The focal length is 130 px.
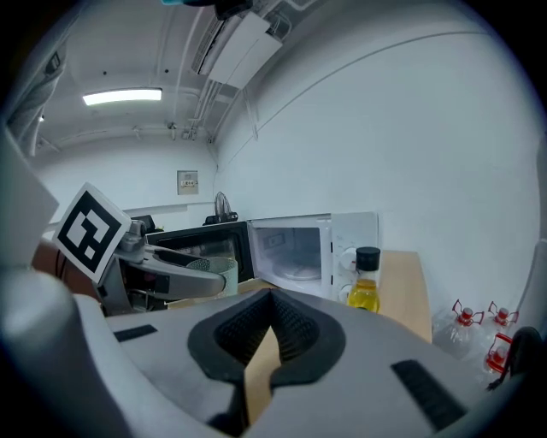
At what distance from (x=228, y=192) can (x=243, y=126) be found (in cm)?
118.1

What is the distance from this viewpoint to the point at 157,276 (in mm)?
92

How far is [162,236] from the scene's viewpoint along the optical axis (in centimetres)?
32.8

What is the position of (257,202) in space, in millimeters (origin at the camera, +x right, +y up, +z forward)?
(-201, 267, 1639)

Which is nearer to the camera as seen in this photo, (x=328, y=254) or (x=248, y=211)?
(x=328, y=254)

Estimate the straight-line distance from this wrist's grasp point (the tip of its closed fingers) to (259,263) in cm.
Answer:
41.0

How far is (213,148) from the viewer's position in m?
2.735

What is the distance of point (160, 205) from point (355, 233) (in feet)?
10.273

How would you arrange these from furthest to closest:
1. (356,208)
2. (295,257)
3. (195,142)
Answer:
(195,142) → (356,208) → (295,257)

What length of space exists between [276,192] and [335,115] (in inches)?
34.99

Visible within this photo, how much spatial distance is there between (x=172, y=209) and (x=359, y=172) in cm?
309.1

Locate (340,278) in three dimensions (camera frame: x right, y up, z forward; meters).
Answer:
(0.131, -0.108, 0.225)

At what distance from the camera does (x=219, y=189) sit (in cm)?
269.2

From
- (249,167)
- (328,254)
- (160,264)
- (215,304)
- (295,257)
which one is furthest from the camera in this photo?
(249,167)

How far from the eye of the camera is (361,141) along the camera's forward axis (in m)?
0.663

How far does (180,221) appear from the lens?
2396mm

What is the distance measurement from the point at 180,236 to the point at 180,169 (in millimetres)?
2889

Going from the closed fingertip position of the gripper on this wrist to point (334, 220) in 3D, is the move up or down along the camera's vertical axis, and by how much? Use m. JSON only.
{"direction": "up", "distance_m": 0.058}

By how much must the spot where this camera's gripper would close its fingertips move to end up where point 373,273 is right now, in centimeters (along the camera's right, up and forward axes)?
(14.0, -1.3, 3.3)

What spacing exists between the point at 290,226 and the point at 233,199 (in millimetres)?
2039

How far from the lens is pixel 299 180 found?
1103mm

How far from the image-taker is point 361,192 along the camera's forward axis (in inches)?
28.65

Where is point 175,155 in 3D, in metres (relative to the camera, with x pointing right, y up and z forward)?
(-2.152, 1.496, 2.259)

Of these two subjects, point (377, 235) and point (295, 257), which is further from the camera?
point (295, 257)

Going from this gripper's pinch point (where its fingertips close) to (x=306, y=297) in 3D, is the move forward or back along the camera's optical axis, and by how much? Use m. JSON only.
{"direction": "back", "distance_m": 0.019}

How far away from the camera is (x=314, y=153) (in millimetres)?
945

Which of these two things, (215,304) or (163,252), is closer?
(215,304)
